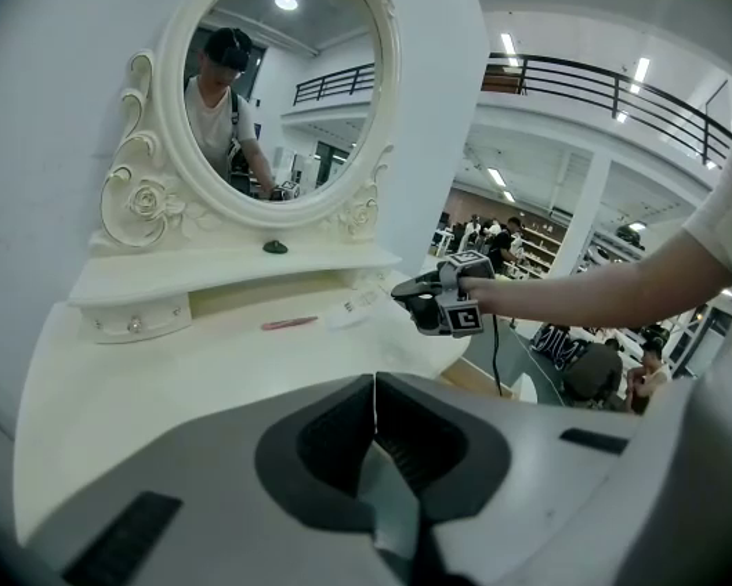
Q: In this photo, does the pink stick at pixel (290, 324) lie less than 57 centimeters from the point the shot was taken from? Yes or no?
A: yes
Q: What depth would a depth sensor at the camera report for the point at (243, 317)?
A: about 36.5 centimeters
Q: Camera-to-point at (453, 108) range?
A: about 64.9 centimeters
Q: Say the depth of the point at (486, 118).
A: about 205.1 centimeters
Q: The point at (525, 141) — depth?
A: about 213.4 centimeters
